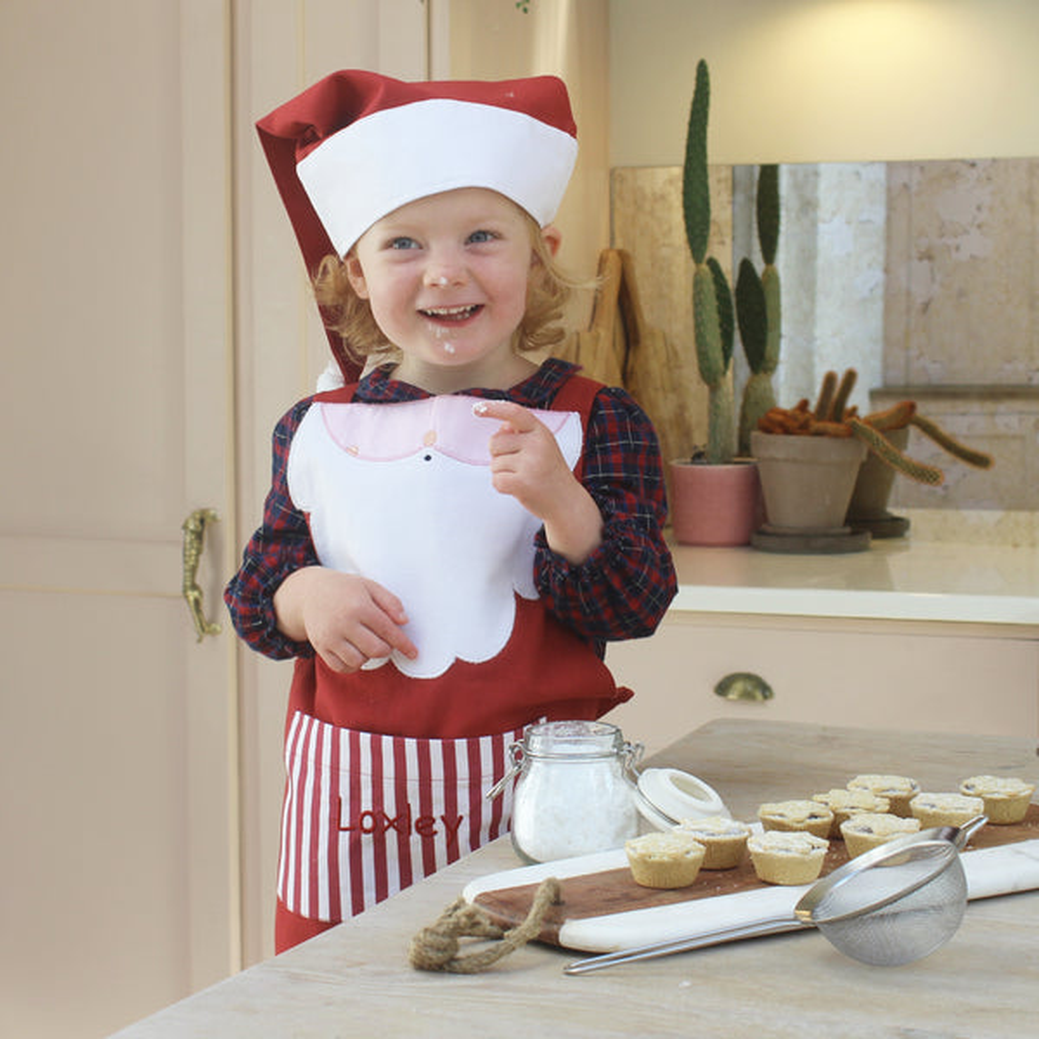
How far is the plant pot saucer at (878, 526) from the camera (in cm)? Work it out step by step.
Edge pixels: (848, 525), (910, 522)
True size ≈ 10.5 cm
Size in pixels = √((910 - 848)² + (525 - 522)²) = 62 px
Focal length ≈ 1410 px
Distance from the camera = focal length · true size / size in pixels = 1410 · 10.5 / 62 = 238.8 cm
